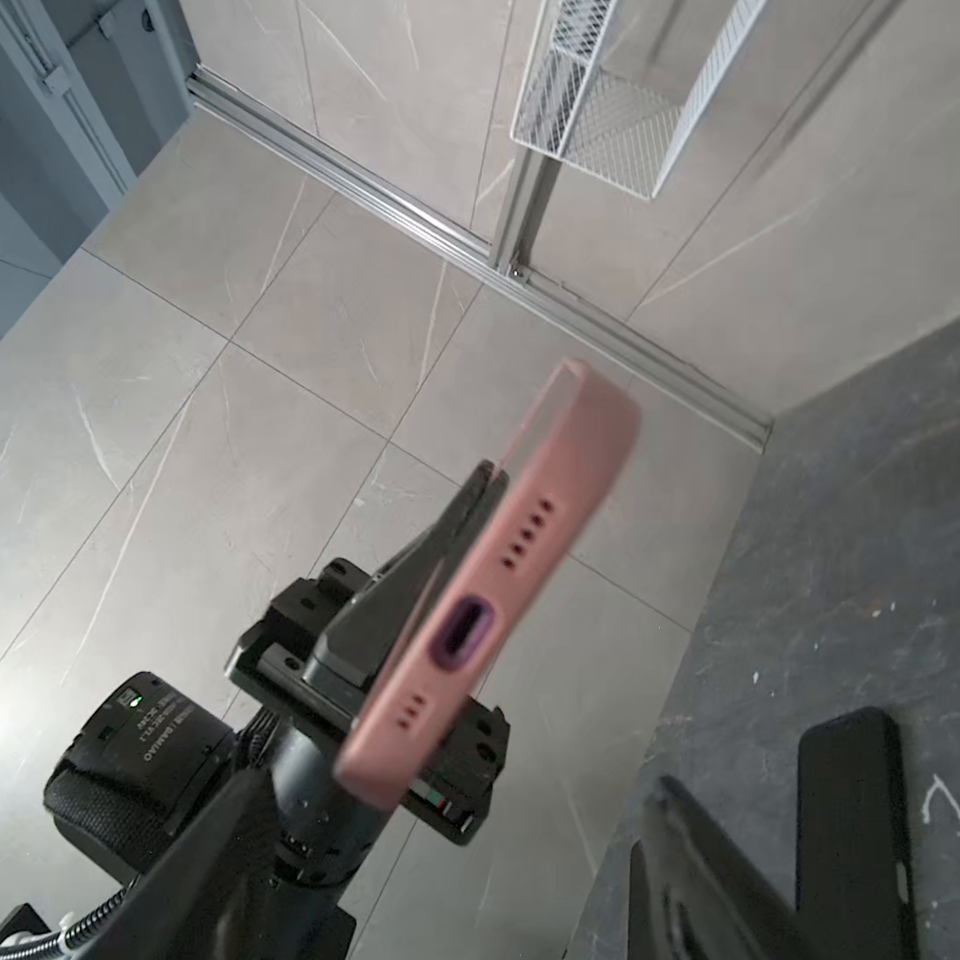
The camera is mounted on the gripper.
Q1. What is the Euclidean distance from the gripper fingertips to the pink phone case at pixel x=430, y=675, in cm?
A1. 2.6 cm from the fingertips.

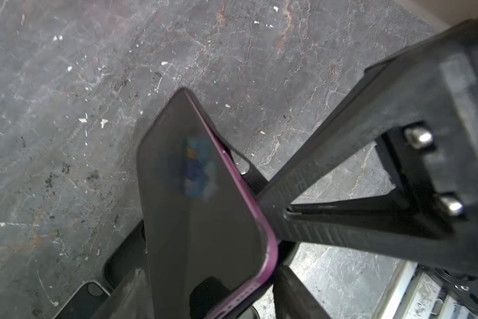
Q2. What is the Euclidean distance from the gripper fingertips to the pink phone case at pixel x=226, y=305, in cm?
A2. 1.1 cm from the fingertips.

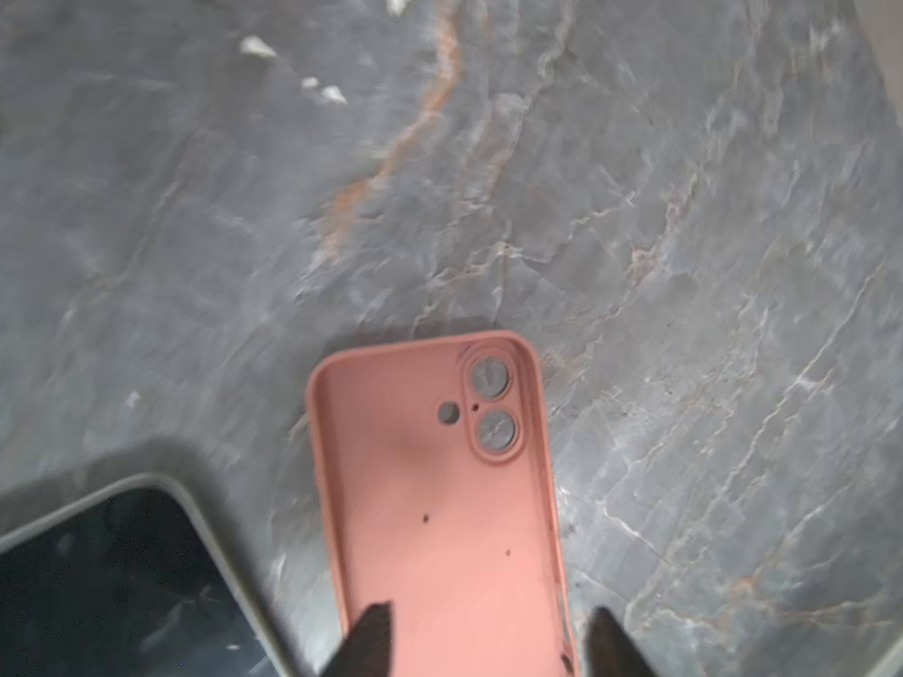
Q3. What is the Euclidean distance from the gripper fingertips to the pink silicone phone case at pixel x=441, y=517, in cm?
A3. 5.7 cm from the fingertips.

